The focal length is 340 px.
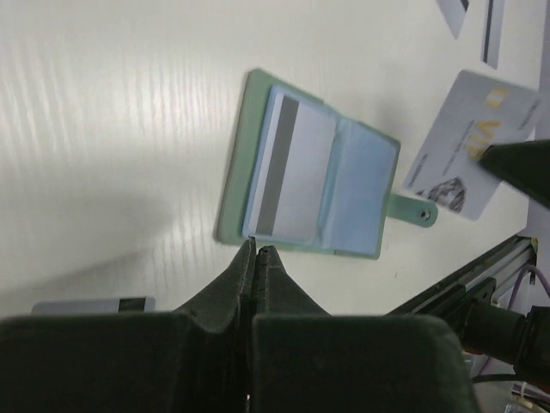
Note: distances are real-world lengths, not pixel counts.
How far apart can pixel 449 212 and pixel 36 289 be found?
1.274 ft

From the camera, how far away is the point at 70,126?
0.462 feet

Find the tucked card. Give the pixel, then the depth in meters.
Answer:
(296,176), 0.215 meters

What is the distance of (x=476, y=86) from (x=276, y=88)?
0.126m

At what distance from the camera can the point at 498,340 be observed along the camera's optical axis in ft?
1.289

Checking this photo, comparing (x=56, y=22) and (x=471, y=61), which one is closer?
(x=56, y=22)

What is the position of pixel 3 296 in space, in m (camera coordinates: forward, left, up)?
(0.133, 0.109, -0.034)

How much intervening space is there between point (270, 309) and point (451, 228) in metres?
0.380

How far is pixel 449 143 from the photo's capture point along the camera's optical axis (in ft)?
0.726

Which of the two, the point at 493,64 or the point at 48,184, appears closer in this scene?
the point at 48,184

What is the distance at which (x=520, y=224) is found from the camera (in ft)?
1.876

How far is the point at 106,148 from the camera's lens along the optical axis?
0.494ft

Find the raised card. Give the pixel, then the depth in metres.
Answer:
(457,145), 0.219 metres

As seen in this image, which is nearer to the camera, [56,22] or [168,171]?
[56,22]

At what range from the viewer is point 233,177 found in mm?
187

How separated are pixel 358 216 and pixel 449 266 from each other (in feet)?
0.692

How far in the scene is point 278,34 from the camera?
20.4 centimetres

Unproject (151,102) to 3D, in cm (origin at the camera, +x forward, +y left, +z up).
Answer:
(16.1, 6.0, 5.2)

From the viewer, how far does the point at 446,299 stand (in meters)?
0.413
